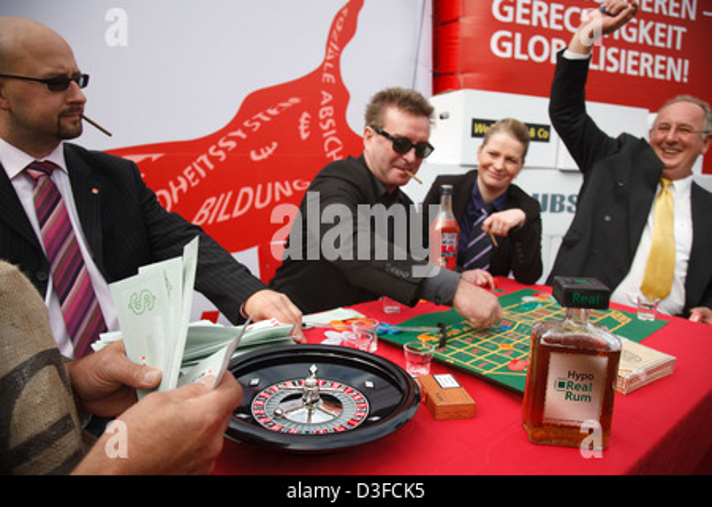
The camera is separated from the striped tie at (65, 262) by 112 cm.
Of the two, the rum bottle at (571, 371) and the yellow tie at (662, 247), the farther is the yellow tie.
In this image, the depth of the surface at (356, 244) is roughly 123 cm.
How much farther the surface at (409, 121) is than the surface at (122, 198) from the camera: 23 cm.
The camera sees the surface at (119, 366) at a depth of 66 cm.
